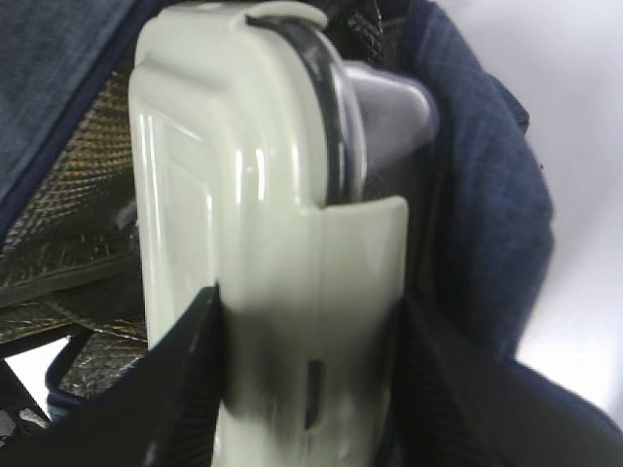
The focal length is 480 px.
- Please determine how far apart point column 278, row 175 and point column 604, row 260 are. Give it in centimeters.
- roughly 18.7 centimetres
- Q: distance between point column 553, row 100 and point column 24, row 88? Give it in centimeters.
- roughly 21.0 centimetres
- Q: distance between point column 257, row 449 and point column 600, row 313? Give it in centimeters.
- roughly 17.4 centimetres
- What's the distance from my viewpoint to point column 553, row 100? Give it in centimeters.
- roughly 22.1 centimetres
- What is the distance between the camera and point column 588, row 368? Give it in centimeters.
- roughly 21.5 centimetres
